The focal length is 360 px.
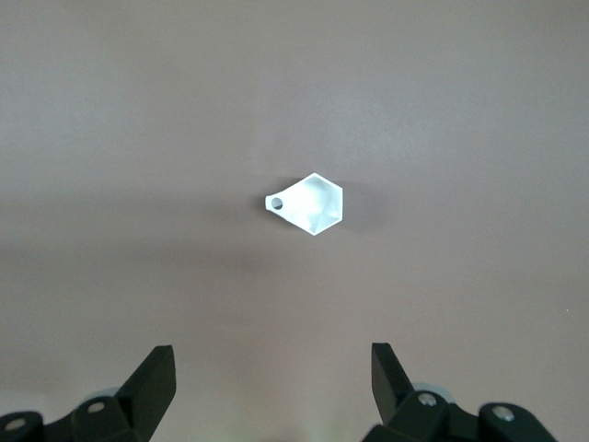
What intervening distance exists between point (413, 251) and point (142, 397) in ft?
1.790

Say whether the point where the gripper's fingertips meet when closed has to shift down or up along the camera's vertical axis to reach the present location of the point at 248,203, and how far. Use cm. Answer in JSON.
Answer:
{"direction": "up", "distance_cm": 9.2}

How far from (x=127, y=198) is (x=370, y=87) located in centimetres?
44.1

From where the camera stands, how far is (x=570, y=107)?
1.813 ft

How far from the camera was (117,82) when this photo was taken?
0.569m

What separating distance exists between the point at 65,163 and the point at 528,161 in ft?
2.509

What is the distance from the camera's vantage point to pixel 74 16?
553 mm

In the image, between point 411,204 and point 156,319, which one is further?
point 156,319

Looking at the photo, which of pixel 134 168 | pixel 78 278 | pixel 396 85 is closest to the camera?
pixel 396 85

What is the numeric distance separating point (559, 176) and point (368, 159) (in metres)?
0.310

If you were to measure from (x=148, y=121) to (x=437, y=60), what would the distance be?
1.538ft

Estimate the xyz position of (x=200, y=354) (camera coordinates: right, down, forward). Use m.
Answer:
(-0.178, 0.244, 0.652)

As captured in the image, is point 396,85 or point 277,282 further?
point 277,282

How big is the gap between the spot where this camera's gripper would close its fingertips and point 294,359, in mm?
520

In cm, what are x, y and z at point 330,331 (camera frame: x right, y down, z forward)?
(6.1, 19.6, 63.6)

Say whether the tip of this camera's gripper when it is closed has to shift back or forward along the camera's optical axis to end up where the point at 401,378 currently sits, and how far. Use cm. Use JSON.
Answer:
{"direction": "back", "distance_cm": 4.5}

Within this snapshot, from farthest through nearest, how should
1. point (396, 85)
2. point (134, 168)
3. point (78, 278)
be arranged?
point (78, 278) > point (134, 168) > point (396, 85)

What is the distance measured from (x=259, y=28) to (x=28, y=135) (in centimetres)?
42.3

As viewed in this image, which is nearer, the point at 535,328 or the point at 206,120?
the point at 206,120

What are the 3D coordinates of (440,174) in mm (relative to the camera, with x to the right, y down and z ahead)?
(234, -78, 579)

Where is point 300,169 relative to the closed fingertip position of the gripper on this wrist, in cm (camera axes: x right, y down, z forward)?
(1.7, -14.6, 42.2)

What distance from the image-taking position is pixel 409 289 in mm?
616

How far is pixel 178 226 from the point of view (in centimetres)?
61.0

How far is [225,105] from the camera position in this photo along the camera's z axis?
0.570m

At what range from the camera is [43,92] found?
57.6cm

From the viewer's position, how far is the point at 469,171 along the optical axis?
1.891 feet

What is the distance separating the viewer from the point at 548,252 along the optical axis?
59.6cm
